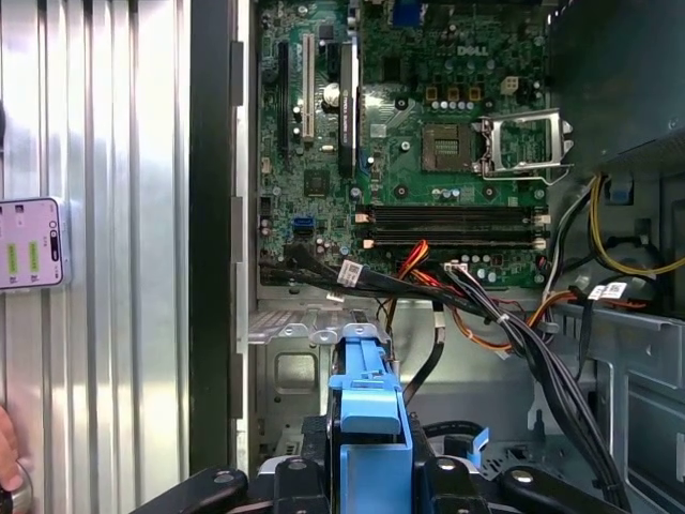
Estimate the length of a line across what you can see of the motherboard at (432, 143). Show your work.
Real span ≈ 24.1 cm
Opposite edges: (259, 139), (549, 147)
Span in the image = √((549 - 259)² + (147 - 139)²) = 290 px
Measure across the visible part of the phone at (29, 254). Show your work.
Real span ≈ 7.5 cm
Opposite edges: (26, 199), (32, 287)
Span in the image = √((32 - 26)² + (287 - 199)²) = 88 px
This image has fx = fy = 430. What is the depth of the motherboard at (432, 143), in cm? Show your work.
Distance from the camera = focal length × real span / span in the image = 430 × 24.1 / 290 = 35.7 cm
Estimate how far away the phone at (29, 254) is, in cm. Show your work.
Distance from the camera = focal length × real span / span in the image = 430 × 7.5 / 88 = 36.6 cm
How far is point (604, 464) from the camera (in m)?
0.245
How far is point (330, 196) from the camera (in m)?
0.358
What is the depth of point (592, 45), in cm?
30.8
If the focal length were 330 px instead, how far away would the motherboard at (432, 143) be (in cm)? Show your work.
Distance from the camera = focal length × real span / span in the image = 330 × 24.1 / 290 = 27.4 cm
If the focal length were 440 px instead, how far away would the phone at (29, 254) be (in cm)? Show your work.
Distance from the camera = focal length × real span / span in the image = 440 × 7.5 / 88 = 37.5 cm
